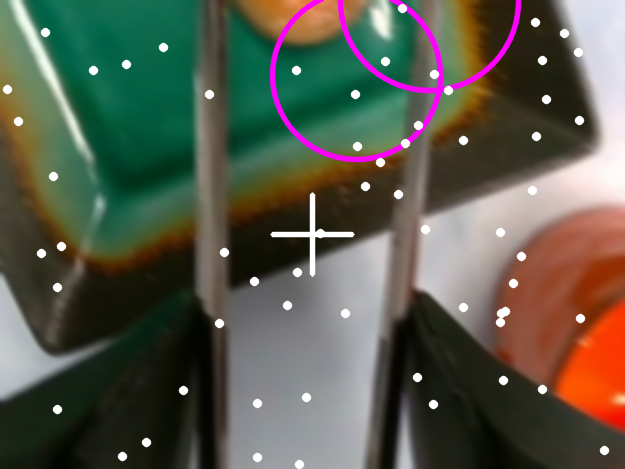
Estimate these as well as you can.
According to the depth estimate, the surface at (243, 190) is 25.5 centimetres from the camera.
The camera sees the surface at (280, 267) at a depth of 25.4 centimetres.
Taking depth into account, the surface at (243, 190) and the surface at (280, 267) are 3.0 centimetres apart.
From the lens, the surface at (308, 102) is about 25.1 centimetres away.
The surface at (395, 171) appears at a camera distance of 24.7 centimetres.
